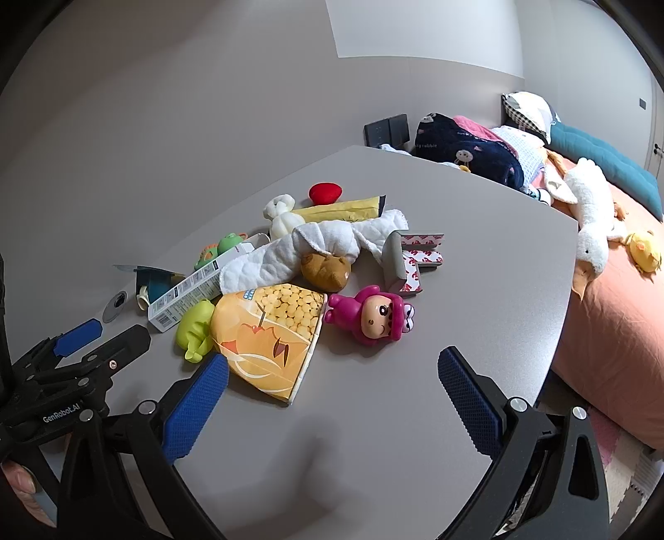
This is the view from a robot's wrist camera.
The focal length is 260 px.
The range from the camera to the surface at (465, 463) is 12.2cm.
The real-world distance between the surface at (522, 389) and the surface at (156, 136) is approximately 52.1cm.
The actual distance between the surface at (169, 214) and the surface at (224, 217) is close to 9.9cm.
Of the surface at (522, 389) and the surface at (162, 374), the camera is farther from the surface at (162, 374).
The distance from the camera to the surface at (169, 214) comes out to 34.5cm.
The camera depth at the surface at (219, 231) is 37.1cm.
From the look of it, the surface at (224, 217) is 40.0cm from the camera.
The surface at (156, 136) sits 26.5cm from the camera.
